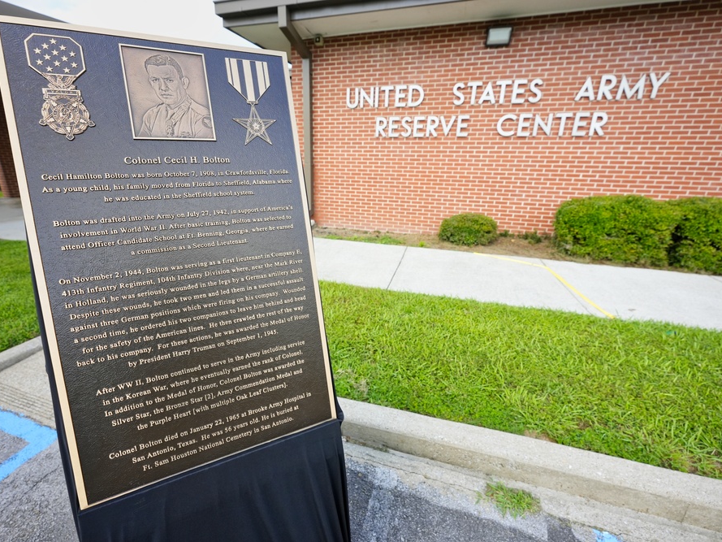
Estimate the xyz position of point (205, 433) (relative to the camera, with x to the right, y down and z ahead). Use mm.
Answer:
(-566, 591, 1316)

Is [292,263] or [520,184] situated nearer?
[292,263]

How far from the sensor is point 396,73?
6488 mm

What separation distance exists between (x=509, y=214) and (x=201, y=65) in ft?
20.7

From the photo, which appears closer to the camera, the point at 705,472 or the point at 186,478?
the point at 186,478

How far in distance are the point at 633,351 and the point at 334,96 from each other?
241 inches

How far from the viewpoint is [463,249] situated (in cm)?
637

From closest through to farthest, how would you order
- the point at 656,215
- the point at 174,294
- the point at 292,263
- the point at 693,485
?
the point at 174,294 → the point at 292,263 → the point at 693,485 → the point at 656,215

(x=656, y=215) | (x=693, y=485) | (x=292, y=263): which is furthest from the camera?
(x=656, y=215)

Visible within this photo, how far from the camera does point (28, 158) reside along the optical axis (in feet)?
3.48

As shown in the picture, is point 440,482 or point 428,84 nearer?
point 440,482

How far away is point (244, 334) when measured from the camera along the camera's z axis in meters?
1.39

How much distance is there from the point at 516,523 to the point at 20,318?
14.5 ft

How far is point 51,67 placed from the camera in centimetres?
109

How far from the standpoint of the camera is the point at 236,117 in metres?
1.39

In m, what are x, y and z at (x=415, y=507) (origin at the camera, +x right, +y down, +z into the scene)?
(0.28, 1.25, 1.97)

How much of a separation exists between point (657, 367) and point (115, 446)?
3521mm

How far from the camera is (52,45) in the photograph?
3.57 ft

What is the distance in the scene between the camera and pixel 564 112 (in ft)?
19.7

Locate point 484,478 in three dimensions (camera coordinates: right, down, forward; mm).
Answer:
(703, 1188, 2149)

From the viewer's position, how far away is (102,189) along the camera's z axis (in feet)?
3.83

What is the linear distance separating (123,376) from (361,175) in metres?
6.47

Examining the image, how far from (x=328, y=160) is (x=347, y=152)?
0.43 m
